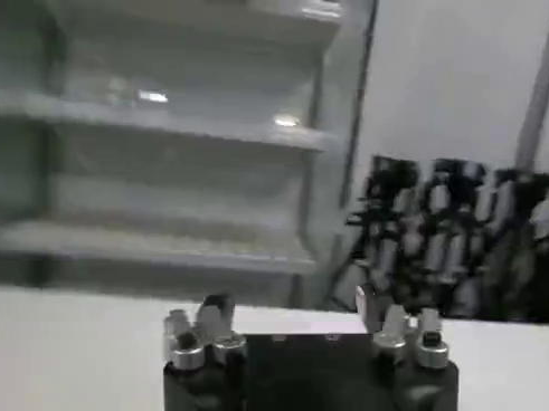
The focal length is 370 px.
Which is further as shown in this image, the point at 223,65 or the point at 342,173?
the point at 223,65

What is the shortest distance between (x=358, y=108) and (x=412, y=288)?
69.8 centimetres

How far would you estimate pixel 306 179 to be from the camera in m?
1.38

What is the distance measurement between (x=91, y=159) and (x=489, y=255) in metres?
1.55

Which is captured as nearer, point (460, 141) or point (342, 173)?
point (342, 173)

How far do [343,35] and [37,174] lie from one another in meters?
1.08

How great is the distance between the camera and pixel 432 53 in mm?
1586

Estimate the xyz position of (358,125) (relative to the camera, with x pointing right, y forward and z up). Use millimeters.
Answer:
(209, 922, 199)

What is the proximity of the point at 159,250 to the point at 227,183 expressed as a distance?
445 millimetres

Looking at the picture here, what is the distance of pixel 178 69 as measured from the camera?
1325 mm

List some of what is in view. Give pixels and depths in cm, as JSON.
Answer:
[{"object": "shelves", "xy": [141, 168], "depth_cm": 133.8}, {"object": "tripods", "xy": [476, 236], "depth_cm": 146.6}]

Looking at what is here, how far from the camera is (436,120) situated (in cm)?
163.0

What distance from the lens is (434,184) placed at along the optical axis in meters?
1.22

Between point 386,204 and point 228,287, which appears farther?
point 228,287

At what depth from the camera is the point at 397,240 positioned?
1134 millimetres

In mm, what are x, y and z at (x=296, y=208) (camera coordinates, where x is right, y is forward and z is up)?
(85, 1414, -11)

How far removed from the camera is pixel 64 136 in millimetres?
1291

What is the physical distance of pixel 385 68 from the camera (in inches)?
61.55
